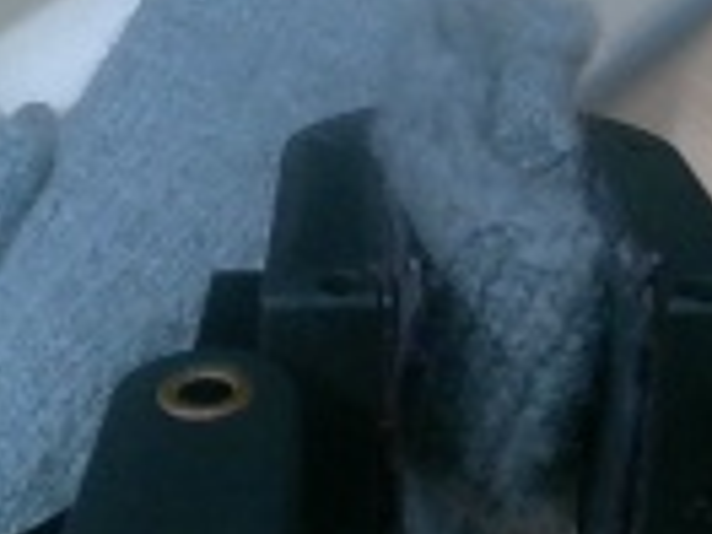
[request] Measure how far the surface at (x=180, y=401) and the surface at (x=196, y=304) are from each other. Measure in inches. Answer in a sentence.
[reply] As the crow flies, the surface at (x=180, y=401) to the surface at (x=196, y=304) is 1.8 in.
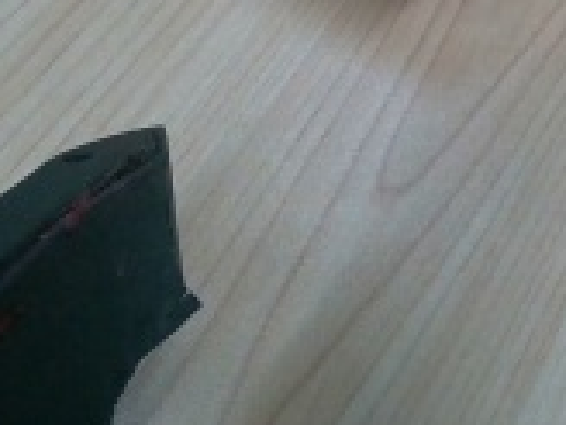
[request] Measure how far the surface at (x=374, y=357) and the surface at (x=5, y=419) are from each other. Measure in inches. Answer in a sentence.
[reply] As the crow flies, the surface at (x=374, y=357) to the surface at (x=5, y=419) is 2.3 in.
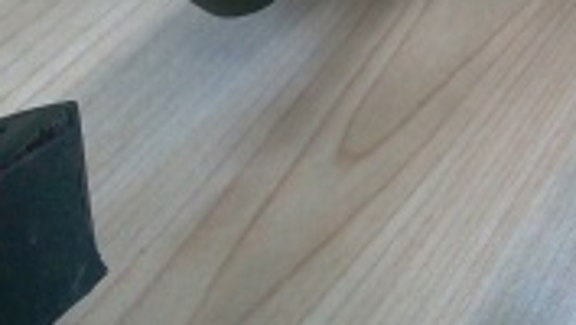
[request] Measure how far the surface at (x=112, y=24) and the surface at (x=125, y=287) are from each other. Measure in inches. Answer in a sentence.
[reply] As the crow flies, the surface at (x=112, y=24) to the surface at (x=125, y=287) is 2.4 in.
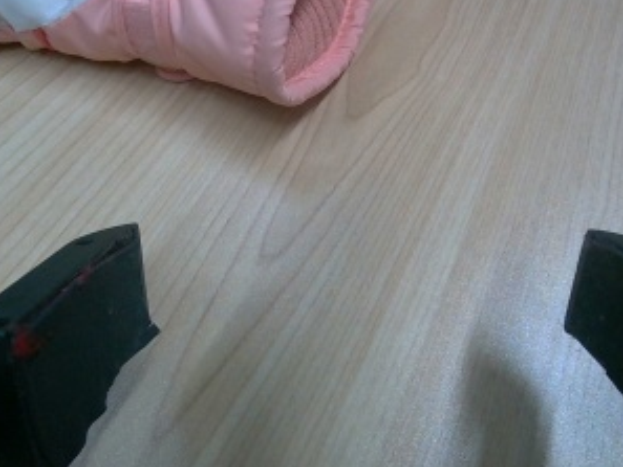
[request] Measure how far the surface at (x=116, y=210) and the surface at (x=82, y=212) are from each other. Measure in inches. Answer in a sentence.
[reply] As the crow flies, the surface at (x=116, y=210) to the surface at (x=82, y=212) is 0.4 in.
